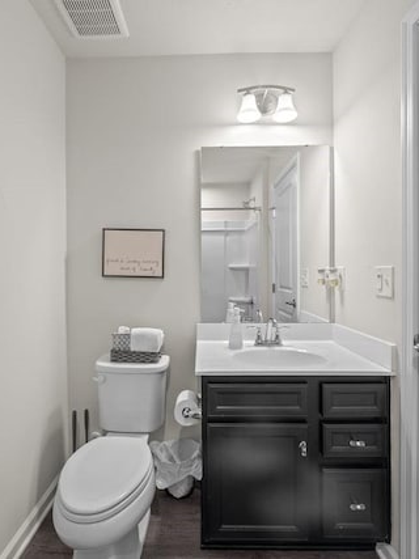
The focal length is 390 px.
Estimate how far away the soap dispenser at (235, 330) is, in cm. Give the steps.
Endpoints: (235, 306), (235, 349)
Physical size ≈ 23.3 cm
Size in the image = 349 − 306 = 43 px
Distance from the camera = focal length × physical size ÷ size in the image = 390 × 23.3 ÷ 43 = 211.3 cm
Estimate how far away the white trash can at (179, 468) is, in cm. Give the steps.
Endpoints: (176, 437), (176, 498)
Physical size ≈ 33.2 cm
Size in the image = 498 − 437 = 61 px
Distance from the camera = focal length × physical size ÷ size in the image = 390 × 33.2 ÷ 61 = 212.3 cm
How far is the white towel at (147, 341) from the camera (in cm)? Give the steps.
Endpoints: (129, 340), (164, 340)
Physical size ≈ 18.0 cm
Size in the image = 164 − 129 = 35 px
Distance from the camera = focal length × physical size ÷ size in the image = 390 × 18.0 ÷ 35 = 200.6 cm
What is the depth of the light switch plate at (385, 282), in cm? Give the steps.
Endpoints: (384, 265), (384, 298)
Physical size ≈ 13.5 cm
Size in the image = 298 − 265 = 33 px
Distance from the camera = focal length × physical size ÷ size in the image = 390 × 13.5 ÷ 33 = 159.5 cm
